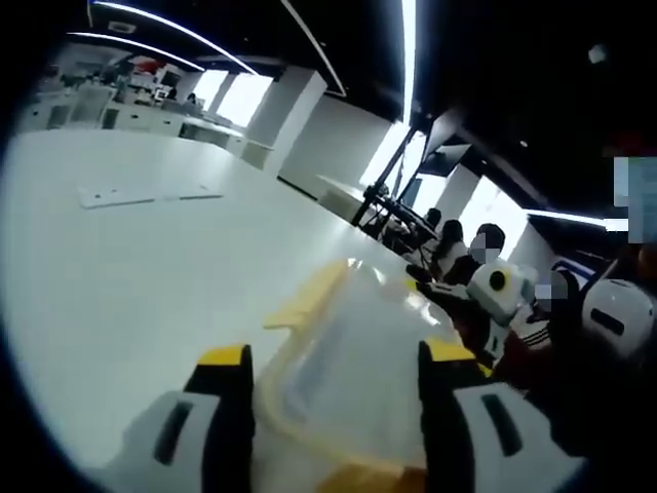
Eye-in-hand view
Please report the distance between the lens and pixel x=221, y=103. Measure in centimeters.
442.9
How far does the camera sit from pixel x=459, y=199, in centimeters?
439.3
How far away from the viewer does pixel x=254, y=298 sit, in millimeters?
211
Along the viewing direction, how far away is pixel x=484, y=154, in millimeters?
3364
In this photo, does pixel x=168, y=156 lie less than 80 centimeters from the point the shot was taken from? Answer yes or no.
yes
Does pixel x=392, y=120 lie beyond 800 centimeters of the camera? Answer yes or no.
no
